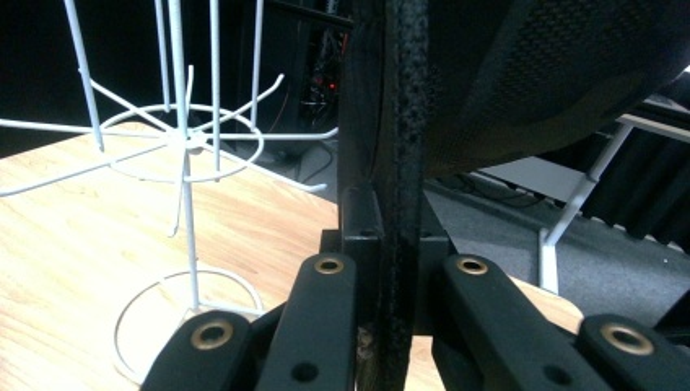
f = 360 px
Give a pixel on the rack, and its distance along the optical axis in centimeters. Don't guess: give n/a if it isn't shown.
186,155, 22cm
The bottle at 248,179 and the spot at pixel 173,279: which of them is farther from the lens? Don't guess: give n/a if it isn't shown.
n/a
